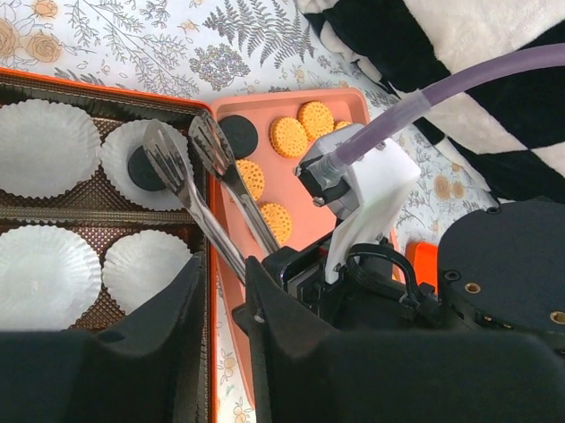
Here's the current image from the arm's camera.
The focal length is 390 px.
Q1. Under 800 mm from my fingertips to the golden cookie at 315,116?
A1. yes

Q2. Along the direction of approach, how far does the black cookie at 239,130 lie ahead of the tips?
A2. The gripper's remaining advance to be level with the black cookie at 239,130 is 243 mm.

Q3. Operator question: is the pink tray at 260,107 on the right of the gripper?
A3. yes

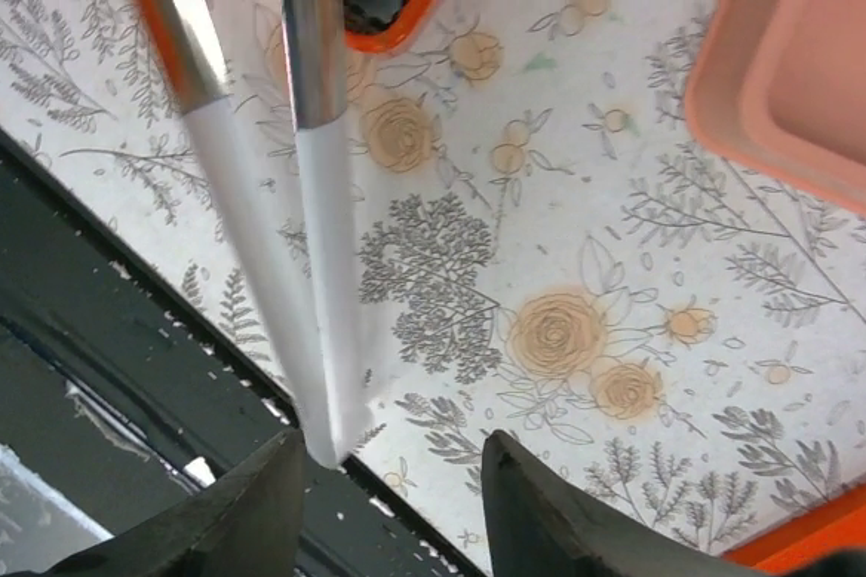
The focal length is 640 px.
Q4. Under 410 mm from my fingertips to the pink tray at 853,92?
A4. yes

